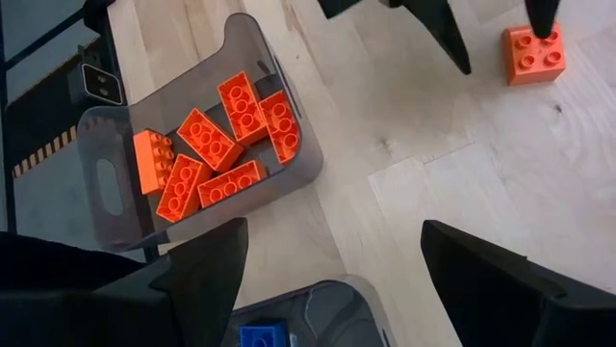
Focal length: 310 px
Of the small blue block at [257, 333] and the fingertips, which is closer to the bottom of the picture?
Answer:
The small blue block at [257, 333]
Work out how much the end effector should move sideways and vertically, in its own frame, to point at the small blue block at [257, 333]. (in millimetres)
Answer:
53 millimetres left, then 154 millimetres down
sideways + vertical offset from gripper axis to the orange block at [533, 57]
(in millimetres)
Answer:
152 millimetres right, then 58 millimetres up
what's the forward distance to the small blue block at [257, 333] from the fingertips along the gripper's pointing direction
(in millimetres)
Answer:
About 97 millimetres
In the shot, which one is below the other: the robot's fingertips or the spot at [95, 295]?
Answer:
The spot at [95, 295]
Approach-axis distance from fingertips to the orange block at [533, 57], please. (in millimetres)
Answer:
About 146 millimetres
